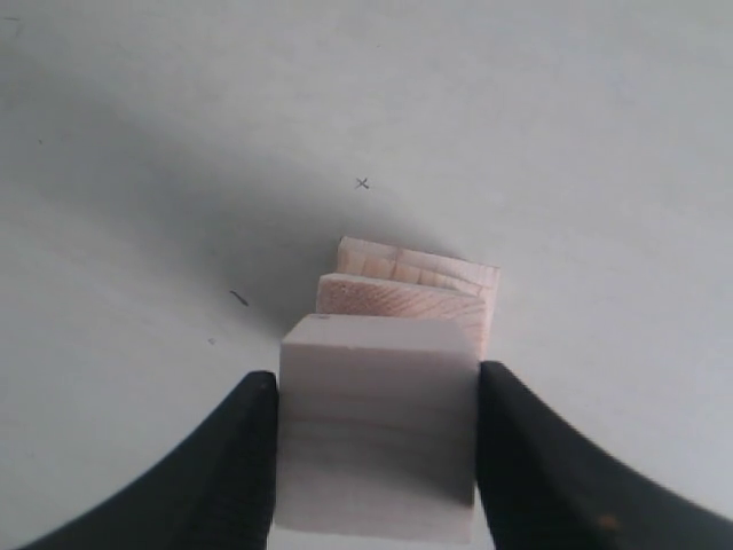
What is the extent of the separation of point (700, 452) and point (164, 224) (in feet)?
1.17

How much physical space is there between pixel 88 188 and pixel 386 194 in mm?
193

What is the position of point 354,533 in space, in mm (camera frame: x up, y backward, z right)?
(-56, -114, -2)

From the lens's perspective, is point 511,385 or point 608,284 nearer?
point 511,385

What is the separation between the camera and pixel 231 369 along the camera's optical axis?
1.176 feet

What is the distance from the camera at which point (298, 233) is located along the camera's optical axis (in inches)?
14.07

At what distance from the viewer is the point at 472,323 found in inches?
6.27

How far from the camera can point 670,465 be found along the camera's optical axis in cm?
33.7

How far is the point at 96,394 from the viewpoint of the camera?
0.36 m

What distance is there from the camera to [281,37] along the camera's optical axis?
1.185 ft

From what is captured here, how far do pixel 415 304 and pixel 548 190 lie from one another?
0.699 ft

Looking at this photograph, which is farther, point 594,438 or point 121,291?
point 121,291

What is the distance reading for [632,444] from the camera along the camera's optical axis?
33.9 centimetres

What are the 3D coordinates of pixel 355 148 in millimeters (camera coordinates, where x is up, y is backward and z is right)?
(66, -356, -6)

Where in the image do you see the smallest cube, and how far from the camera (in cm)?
(379, 457), 11.4 cm

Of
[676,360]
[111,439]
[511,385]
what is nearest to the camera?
[511,385]

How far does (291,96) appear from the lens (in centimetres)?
36.0

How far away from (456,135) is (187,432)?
0.827ft
